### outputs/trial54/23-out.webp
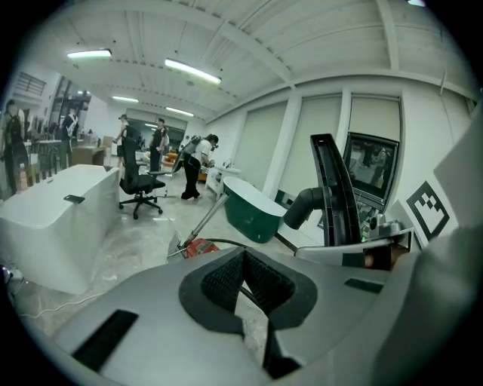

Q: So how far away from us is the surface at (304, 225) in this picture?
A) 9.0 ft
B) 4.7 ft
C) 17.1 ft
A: B
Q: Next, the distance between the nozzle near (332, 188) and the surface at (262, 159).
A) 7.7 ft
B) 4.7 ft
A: A
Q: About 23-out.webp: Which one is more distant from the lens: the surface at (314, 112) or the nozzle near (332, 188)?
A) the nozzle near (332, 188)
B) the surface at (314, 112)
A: B
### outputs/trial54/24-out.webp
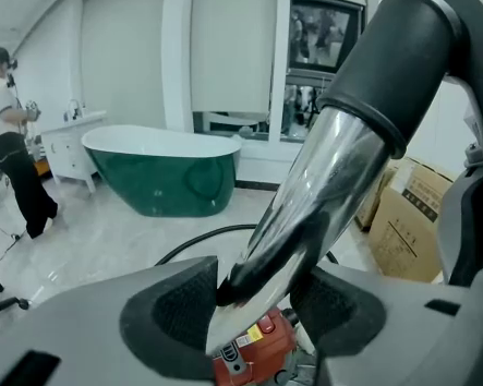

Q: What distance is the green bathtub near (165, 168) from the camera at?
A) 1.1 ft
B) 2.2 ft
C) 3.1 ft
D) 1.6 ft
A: C
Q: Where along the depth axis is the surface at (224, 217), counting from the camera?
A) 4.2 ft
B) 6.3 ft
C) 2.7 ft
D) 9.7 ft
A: A
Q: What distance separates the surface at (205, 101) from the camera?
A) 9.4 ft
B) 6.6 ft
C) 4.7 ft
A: C
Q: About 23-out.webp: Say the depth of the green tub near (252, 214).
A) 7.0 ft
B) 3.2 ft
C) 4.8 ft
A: C
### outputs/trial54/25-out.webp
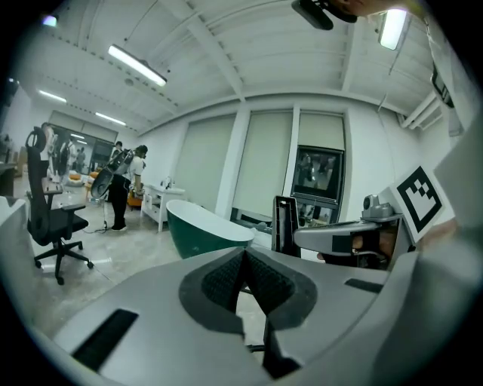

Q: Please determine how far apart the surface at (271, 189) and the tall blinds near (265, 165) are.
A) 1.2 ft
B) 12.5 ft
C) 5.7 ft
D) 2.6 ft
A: A
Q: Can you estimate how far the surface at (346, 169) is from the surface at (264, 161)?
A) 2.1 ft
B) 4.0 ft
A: B
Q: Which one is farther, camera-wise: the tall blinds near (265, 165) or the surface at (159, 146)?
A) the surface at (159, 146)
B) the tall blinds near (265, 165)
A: A
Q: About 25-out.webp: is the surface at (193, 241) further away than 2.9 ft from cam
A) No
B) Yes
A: B
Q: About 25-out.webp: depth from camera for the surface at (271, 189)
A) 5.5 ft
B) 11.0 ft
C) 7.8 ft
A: A
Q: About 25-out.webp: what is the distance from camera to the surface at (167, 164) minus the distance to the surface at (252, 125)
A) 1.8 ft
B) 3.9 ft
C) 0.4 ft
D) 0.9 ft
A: A
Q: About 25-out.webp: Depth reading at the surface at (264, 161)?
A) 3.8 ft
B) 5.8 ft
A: B
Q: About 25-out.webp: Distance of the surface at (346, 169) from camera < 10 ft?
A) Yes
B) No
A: A
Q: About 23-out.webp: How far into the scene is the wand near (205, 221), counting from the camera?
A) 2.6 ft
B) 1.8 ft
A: B
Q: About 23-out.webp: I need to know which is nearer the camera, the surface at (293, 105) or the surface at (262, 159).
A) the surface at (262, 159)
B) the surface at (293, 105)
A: B
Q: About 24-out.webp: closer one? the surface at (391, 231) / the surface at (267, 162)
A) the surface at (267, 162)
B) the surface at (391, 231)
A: B
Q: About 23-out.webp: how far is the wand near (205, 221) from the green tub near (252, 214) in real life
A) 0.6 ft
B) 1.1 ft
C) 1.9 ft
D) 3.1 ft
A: D
